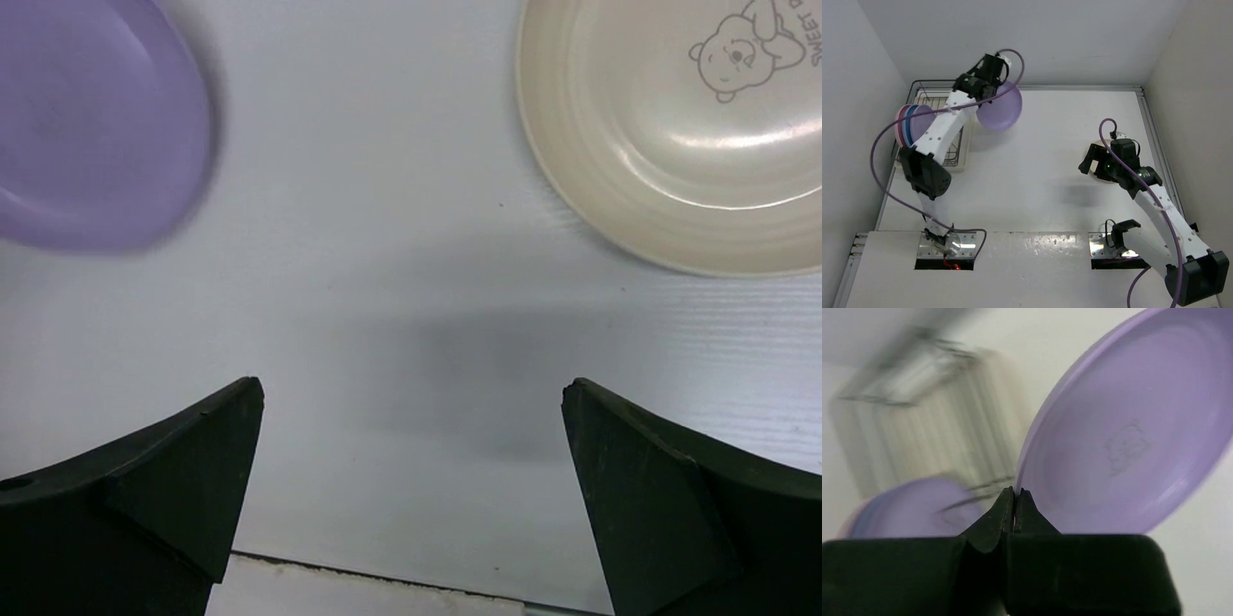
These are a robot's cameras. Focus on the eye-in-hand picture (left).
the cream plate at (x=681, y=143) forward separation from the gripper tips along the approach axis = 129 millimetres.
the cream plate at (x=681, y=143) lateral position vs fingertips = Right: 125 millimetres.
